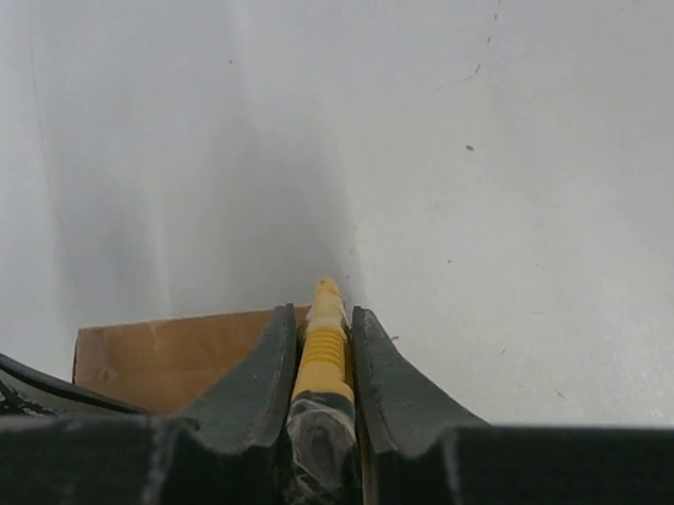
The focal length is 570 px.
Along the viewing direction, how far away is point (550, 166)?
[1] 11.9 inches [2] 6.3 inches [3] 42.2 inches [4] 22.4 inches
[1]
From where this photo was taken, how far away is point (524, 319)?
[1] 11.3 inches [2] 34.4 inches [3] 19.7 inches
[1]
Find the depth of point (592, 121).
[1] 23.1 inches [2] 11.9 inches
[2]
If I'm looking through this camera, how far away is point (133, 172)?
[1] 10.5 inches [2] 15.0 inches [3] 5.1 inches [4] 7.3 inches
[2]
